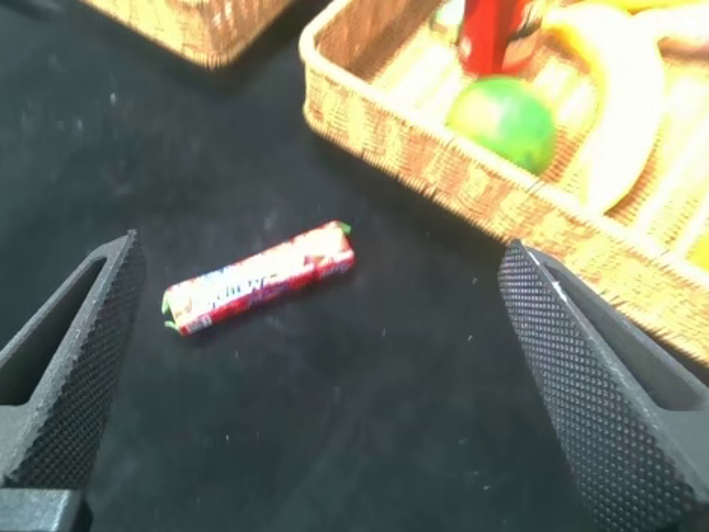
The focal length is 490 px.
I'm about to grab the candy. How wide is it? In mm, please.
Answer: Looks like 31 millimeters.
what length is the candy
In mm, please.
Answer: I make the candy about 131 millimeters.
